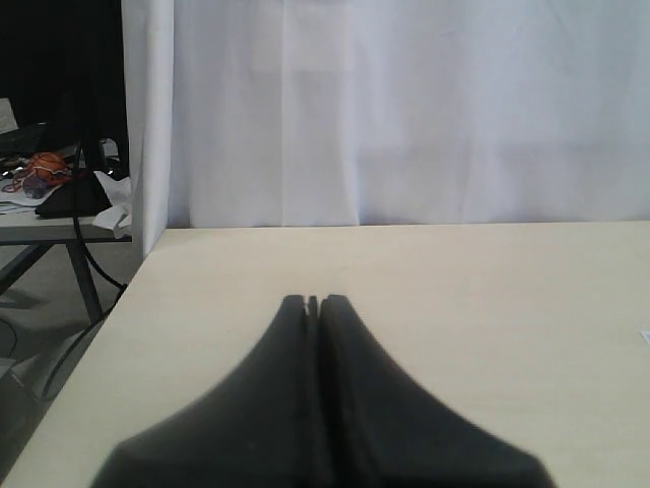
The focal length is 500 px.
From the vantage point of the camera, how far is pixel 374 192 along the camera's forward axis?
0.688 m

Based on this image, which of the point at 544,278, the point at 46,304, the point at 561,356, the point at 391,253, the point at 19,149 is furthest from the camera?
the point at 46,304

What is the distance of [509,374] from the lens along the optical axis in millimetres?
414

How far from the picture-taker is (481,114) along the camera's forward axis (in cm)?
63.4

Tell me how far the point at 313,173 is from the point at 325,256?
119mm

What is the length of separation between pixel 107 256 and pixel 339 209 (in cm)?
43.8

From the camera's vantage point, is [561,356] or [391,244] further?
[391,244]

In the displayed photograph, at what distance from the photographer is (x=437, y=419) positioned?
0.068 meters

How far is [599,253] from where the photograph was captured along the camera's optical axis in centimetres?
59.9

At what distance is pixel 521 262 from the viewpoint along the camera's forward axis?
586 mm

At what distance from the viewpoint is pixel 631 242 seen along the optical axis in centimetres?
61.8

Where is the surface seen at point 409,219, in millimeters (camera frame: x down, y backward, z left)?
(-3, -700, -121)

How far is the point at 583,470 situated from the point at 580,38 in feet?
1.584

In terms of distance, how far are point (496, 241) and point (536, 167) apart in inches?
4.54

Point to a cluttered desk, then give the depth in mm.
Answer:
(51, 187), 929 mm

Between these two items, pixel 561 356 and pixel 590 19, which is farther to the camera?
pixel 590 19

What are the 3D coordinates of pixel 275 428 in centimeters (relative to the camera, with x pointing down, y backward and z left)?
(2.5, -6.2, 0.6)

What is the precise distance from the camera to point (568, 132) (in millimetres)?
640
